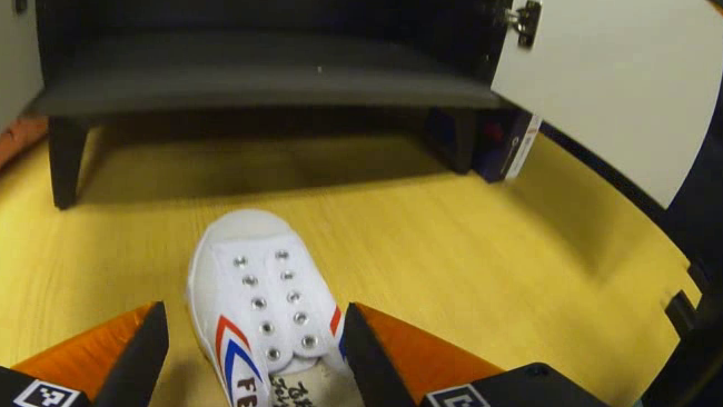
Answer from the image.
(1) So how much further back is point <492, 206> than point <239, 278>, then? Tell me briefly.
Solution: Point <492, 206> sits deeper in the scene than point <239, 278>, by 20.8cm.
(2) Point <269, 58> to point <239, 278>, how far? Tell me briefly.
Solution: The straight-line distance between point <269, 58> and point <239, 278> is 23.2cm.
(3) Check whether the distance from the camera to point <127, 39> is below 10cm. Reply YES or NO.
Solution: NO
